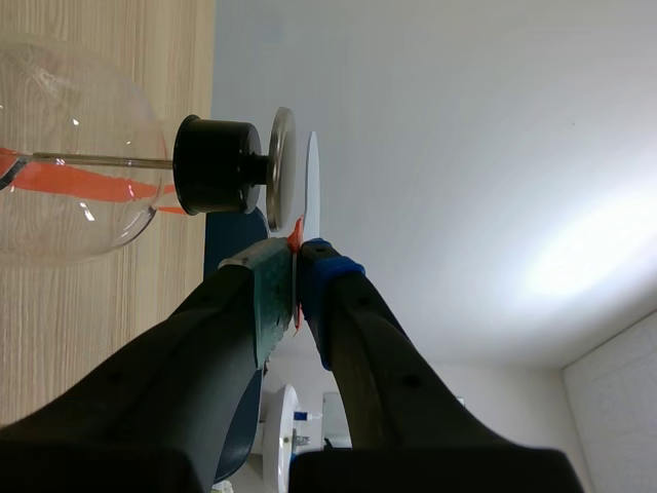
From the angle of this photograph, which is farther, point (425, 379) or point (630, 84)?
point (630, 84)

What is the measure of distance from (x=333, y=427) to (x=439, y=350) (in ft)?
2.745

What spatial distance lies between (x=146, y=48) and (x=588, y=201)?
1362mm

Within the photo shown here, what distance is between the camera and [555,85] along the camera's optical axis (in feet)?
3.196

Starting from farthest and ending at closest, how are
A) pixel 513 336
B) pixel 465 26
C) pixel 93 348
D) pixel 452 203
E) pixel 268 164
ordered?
1. pixel 513 336
2. pixel 452 203
3. pixel 465 26
4. pixel 93 348
5. pixel 268 164

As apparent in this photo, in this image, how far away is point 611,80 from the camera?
3.144ft

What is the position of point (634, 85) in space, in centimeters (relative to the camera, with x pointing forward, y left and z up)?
(96.5, -73.1, 38.6)

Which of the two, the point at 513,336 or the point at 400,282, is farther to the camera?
the point at 513,336

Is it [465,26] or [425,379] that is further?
[465,26]

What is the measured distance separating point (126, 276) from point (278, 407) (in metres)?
1.957

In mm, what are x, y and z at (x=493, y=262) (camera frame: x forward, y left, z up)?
(1600, -633, -73)

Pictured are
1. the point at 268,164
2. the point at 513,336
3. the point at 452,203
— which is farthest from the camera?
the point at 513,336

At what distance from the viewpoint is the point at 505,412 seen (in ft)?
7.834

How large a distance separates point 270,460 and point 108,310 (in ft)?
6.579

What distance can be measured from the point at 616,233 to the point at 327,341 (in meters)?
1.641

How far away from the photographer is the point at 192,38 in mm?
462

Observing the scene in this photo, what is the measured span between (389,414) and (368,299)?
0.037 meters

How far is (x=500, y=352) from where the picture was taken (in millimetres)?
2351

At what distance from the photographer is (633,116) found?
1032mm

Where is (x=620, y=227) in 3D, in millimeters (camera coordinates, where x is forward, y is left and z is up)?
(1381, -995, 58)

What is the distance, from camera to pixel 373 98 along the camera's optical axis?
102.2cm

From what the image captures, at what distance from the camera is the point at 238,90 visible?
1.019 metres

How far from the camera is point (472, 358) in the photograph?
2.441 meters
